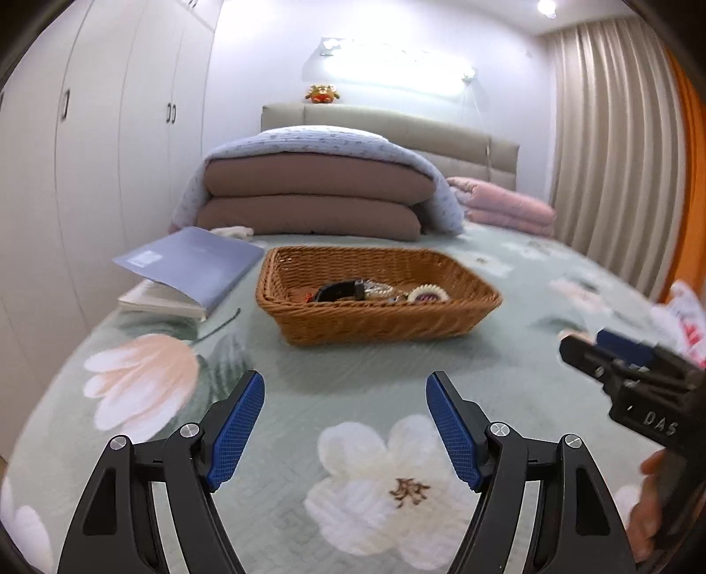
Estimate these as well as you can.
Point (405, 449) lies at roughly 188 mm from the camera.
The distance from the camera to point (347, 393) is 239 mm.
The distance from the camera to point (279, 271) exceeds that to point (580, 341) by 255 mm.
